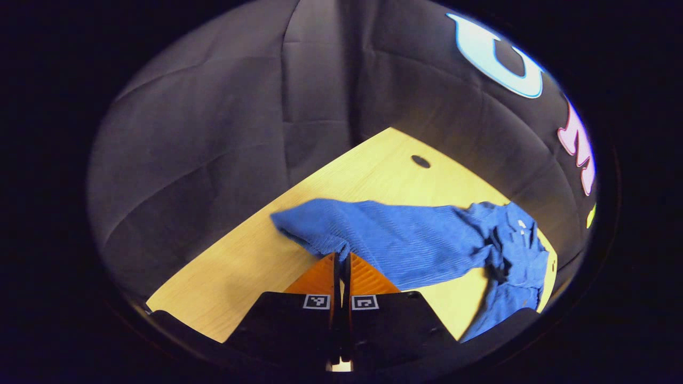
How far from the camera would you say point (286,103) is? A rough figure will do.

Around 464 millimeters

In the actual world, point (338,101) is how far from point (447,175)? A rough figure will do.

Around 454 millimeters

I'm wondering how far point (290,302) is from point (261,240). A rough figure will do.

Around 144 millimeters

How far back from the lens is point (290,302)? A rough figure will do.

Around 67 millimeters

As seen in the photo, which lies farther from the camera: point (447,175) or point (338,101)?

Point (338,101)

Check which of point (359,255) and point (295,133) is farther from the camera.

Point (295,133)

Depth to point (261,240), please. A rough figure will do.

Around 191 millimeters

